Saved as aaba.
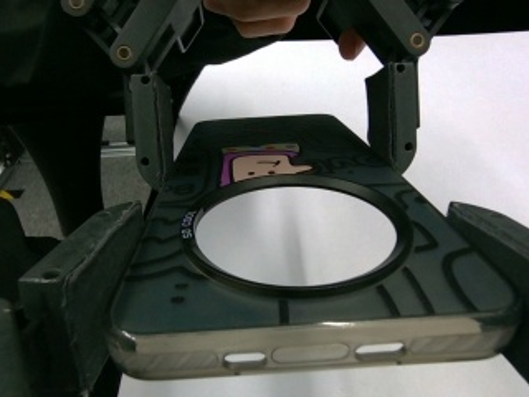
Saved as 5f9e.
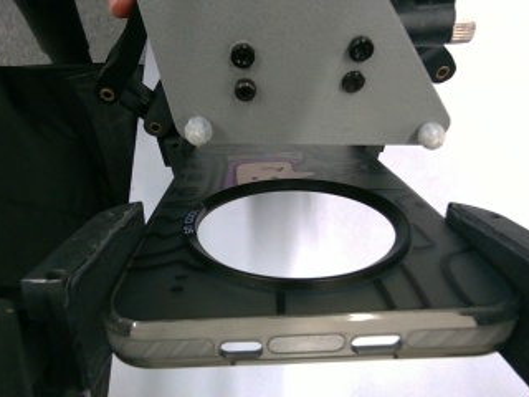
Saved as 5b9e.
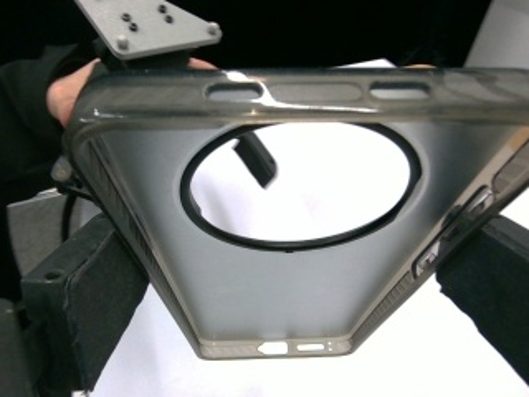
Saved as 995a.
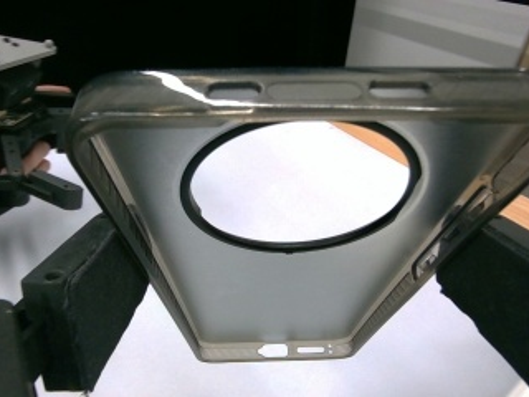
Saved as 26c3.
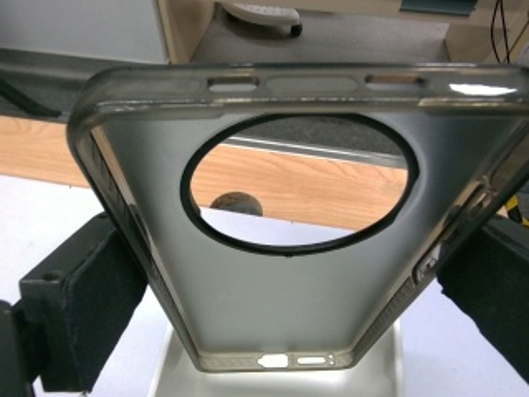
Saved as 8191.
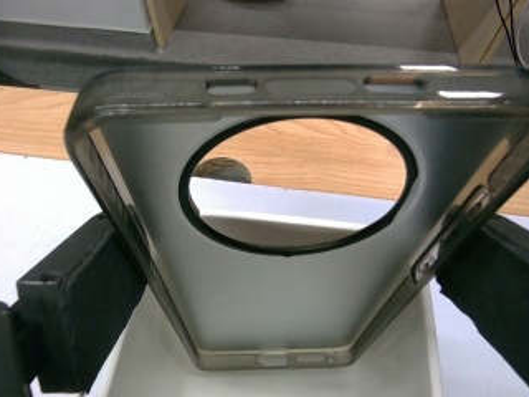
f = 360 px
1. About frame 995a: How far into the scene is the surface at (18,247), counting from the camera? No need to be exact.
Around 386 mm.
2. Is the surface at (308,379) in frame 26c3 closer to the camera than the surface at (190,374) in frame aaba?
No.
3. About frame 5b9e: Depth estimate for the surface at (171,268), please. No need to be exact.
Around 91 mm.
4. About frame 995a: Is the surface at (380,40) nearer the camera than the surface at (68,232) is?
No.
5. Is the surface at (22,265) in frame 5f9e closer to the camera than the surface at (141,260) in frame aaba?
No.
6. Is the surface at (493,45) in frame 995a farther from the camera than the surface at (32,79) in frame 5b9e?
Yes.
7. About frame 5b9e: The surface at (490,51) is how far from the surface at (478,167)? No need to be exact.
Around 1861 mm.
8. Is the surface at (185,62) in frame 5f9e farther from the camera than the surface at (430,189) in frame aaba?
No.
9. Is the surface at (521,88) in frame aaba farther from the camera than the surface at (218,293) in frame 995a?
Yes.
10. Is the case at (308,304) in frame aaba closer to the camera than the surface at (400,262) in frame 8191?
Yes.
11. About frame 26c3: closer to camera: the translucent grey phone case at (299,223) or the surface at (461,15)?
The translucent grey phone case at (299,223).
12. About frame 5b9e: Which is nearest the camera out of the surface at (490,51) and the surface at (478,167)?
The surface at (478,167).
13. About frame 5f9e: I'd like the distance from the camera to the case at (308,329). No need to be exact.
Around 62 mm.
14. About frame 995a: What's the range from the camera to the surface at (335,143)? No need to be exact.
Around 540 mm.
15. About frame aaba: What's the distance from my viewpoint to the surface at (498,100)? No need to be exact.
Around 383 mm.
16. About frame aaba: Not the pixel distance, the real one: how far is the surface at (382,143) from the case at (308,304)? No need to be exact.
Around 86 mm.
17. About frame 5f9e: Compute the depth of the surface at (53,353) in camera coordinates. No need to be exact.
Around 61 mm.
